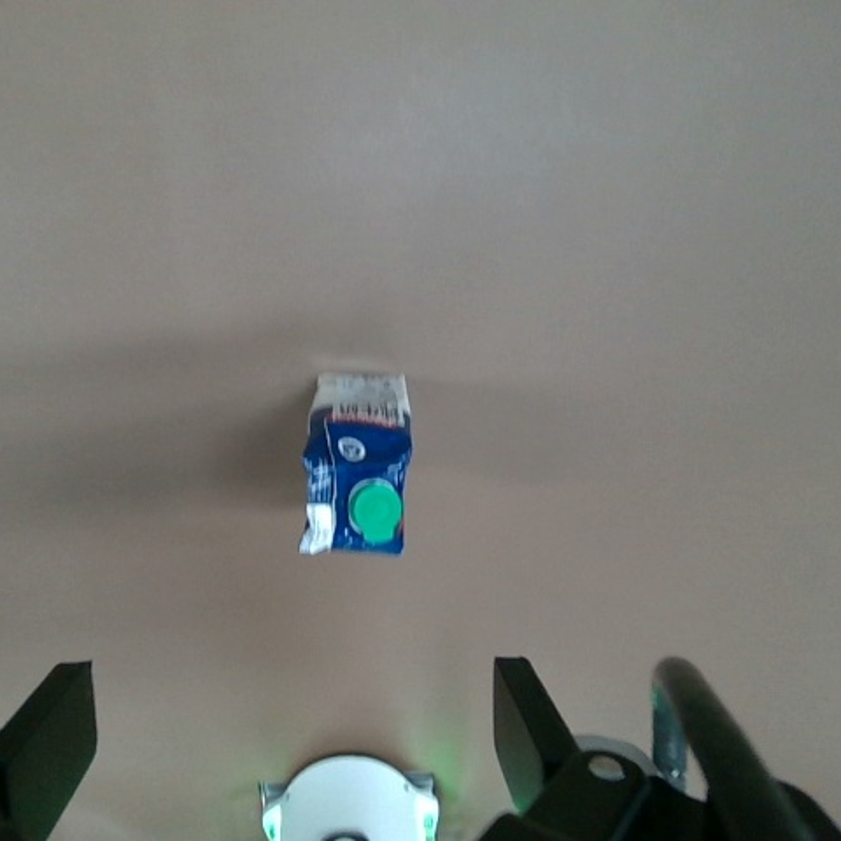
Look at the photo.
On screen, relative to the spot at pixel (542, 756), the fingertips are higher.
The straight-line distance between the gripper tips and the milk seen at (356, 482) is 25 cm.
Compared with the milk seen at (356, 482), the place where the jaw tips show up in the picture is lower.
